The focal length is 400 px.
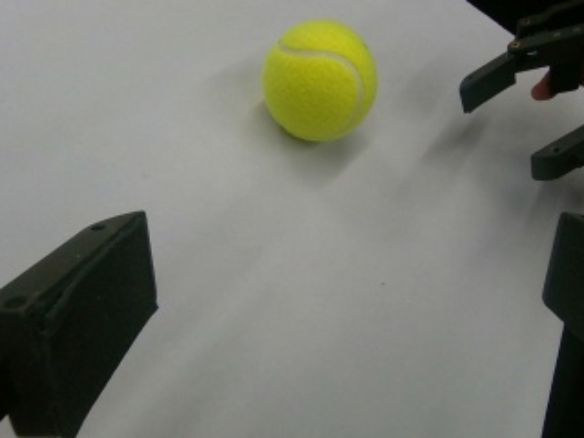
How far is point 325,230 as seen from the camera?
226 mm

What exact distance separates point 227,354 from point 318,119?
12.8 centimetres

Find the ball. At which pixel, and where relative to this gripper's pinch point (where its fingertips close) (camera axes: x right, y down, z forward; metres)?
[318,81], offset (0.000, -0.073, 0.092)

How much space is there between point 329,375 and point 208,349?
0.058 meters

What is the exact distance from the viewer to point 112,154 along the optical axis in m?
0.209

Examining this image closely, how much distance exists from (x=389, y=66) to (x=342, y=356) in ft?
0.779

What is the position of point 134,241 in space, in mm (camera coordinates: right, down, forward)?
(-34, 5, 88)

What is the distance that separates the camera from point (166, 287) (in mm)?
184

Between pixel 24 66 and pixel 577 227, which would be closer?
pixel 577 227

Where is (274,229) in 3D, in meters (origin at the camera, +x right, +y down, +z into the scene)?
(-0.009, 0.005, 0.216)

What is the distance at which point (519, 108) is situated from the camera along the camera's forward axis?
349mm

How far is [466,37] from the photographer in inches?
14.93

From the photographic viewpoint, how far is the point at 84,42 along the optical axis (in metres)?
0.238

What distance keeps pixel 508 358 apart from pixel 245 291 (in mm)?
156

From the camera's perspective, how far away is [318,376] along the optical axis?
185 millimetres

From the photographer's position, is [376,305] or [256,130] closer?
[376,305]

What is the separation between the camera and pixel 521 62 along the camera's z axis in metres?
0.251

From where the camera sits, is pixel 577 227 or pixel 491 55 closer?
pixel 577 227
